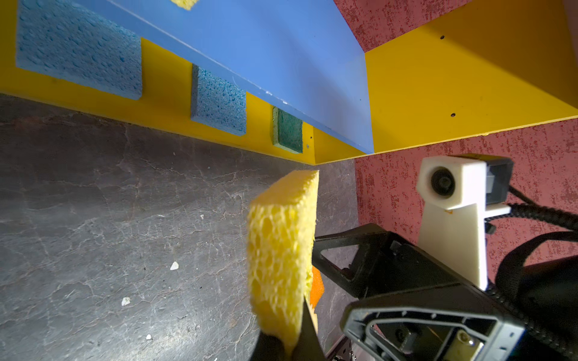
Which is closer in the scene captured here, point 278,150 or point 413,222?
point 278,150

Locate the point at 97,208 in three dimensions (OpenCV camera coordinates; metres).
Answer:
(-0.172, 0.025, 0.185)

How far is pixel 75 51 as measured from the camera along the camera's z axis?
6.51 inches

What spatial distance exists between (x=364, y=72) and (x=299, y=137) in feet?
0.59

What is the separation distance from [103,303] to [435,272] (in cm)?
27.4

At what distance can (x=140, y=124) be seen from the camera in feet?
0.71

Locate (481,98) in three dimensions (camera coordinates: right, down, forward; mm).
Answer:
(294, -115, 307)

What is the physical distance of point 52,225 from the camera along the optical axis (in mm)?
163

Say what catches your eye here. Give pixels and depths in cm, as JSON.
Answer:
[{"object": "green base sponge", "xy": [287, 129], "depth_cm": 37.6}]

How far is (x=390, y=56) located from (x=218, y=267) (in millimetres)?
458

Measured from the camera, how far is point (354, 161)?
71.9cm

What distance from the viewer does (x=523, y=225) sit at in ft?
1.66

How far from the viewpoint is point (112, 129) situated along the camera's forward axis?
0.653 feet

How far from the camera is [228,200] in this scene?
0.969ft

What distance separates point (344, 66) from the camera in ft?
1.04

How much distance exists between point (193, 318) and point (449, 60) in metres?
0.51

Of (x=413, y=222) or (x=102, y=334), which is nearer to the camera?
(x=102, y=334)

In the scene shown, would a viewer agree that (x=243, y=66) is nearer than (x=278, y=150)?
Yes
